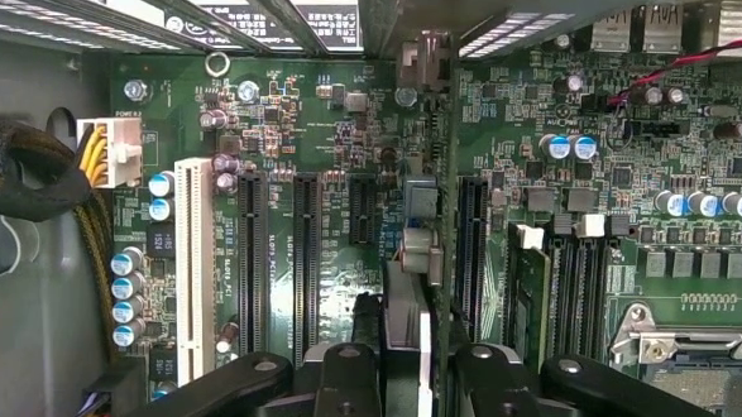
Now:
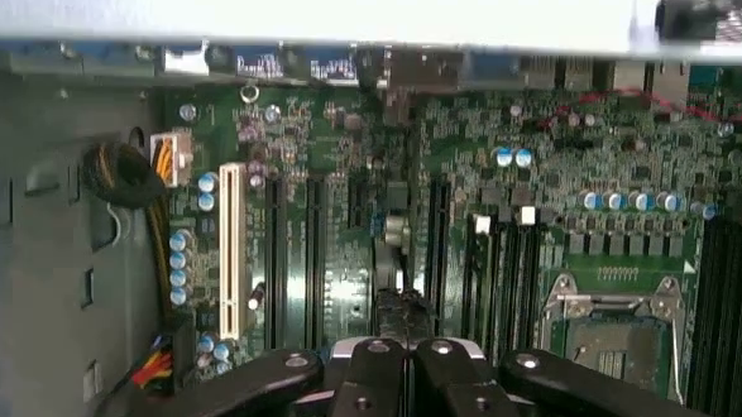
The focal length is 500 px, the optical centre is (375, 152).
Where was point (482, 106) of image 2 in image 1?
[527, 80]
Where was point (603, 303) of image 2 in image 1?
[691, 343]
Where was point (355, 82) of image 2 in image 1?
[358, 49]
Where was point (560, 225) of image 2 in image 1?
[632, 238]
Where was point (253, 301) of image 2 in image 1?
[223, 343]
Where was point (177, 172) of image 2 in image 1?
[116, 169]
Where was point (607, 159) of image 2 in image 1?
[695, 150]
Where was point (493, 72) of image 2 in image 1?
out of view
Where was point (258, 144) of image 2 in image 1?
[229, 132]
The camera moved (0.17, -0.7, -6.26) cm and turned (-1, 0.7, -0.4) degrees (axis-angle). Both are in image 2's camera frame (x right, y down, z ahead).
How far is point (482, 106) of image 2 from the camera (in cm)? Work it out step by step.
In image 1: (527, 80)
Lens distortion: small
Without the rotation = (527, 80) rotated by (1, -0.7, 0.4) degrees = (521, 72)
Parallax in x = 521 − 482 = 39 px
Pixels from centre = 521 − 375 = 146 px
Depth = (focal length × move right − pixels from centre × move ahead) / parallax = (500 × 0.17 − 146 × (-6.26)) / 39 = (85 − (-913.96)) / 39 = 998.96 / 39 = 25.6 cm
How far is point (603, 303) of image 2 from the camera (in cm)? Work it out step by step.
In image 1: (691, 343)
Lens distortion: small
Without the rotation = (691, 343) rotated by (1, -0.7, 0.4) degrees = (679, 334)
Parallax in x = 679 − 603 = 76 px
Pixels from centre = 679 − 375 = 304 px
Depth = (focal length × move right − pixels from centre × move ahead) / parallax = (500 × 0.17 − 304 × (-6.26)) / 76 = (85 − (-1903.04)) / 76 = 1988.04 / 76 = 26.2 cm
